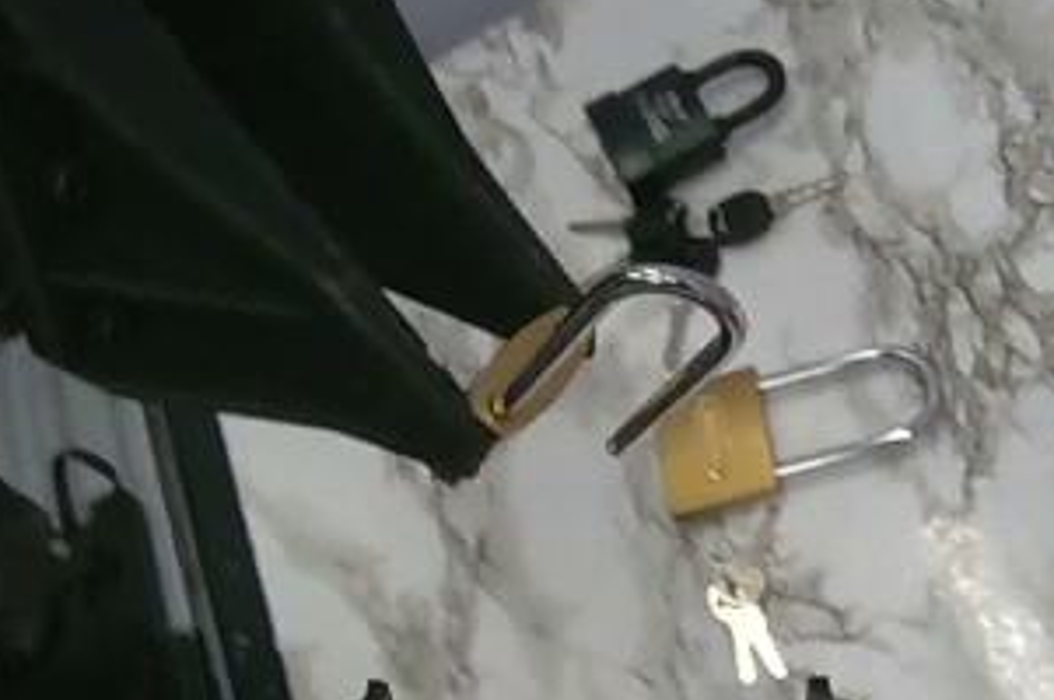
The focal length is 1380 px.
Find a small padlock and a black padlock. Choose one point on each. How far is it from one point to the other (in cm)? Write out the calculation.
Small padlock: at (723, 460), depth ~ 54.3 cm
Black padlock: at (660, 134), depth ~ 60.7 cm
Difference in the image plane ~ 15.0 cm
Depth difference = 60.7 - 54.3 = 6.4 cm
Straight-line distance = sqrt(difference in the image plane**2 + depth difference**2) = sqrt(15.0**2 + 6.4**2) = 16.3 cm
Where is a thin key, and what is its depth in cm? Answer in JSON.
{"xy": [744, 215], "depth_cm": 59.8}
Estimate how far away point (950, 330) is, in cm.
54.9
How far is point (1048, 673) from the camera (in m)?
0.482
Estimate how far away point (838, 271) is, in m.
0.578
